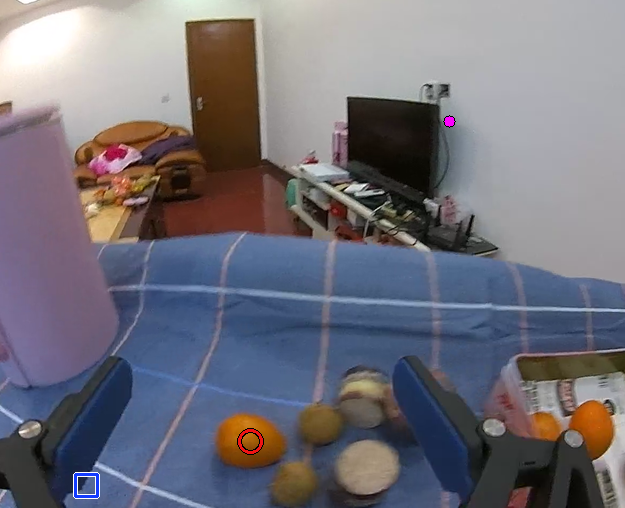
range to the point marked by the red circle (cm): 15.9
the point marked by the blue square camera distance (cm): 12.5
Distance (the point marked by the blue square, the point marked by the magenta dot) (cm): 171.3
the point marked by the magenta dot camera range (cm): 141.2
